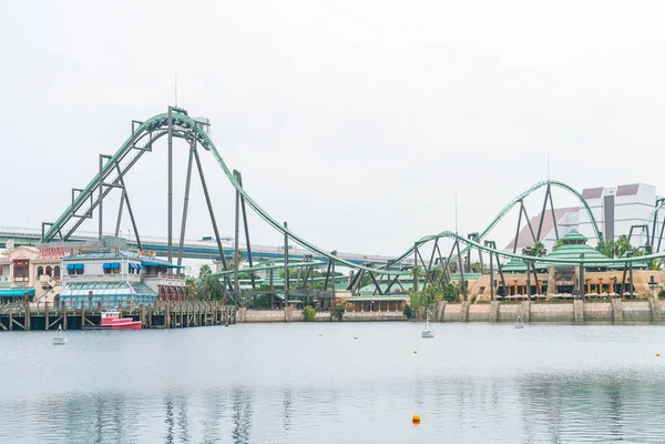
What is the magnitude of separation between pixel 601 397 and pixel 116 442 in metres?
24.0

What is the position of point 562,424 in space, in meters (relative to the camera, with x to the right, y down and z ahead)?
(9.40, 8.27, 38.06)

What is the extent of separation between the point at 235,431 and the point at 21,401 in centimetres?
1539

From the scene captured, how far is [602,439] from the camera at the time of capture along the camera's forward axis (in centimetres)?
3456

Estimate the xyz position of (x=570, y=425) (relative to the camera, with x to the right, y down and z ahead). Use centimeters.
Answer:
(962, 823, 3769)

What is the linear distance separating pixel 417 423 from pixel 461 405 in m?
5.94

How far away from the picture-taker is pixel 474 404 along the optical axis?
145ft

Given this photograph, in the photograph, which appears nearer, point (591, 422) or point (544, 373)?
point (591, 422)

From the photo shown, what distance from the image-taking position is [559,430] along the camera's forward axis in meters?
36.8

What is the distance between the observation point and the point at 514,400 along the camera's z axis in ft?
150

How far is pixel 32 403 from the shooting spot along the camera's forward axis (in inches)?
1818

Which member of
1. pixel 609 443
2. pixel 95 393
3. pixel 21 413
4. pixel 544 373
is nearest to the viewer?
pixel 609 443

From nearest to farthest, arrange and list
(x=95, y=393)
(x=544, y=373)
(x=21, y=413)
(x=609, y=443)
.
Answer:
(x=609, y=443)
(x=21, y=413)
(x=95, y=393)
(x=544, y=373)

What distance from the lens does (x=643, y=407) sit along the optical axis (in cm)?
4206

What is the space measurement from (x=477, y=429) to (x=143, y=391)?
21.2m

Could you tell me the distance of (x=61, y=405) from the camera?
4531 centimetres

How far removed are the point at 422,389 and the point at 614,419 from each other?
1392 centimetres

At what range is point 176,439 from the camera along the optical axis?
3562 centimetres

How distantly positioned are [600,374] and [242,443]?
30894 millimetres

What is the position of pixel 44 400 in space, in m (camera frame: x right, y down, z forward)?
(-14.66, 9.06, 47.44)

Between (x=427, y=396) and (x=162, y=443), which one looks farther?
(x=427, y=396)

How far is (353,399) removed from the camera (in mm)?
46656

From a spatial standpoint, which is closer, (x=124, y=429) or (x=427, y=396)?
(x=124, y=429)
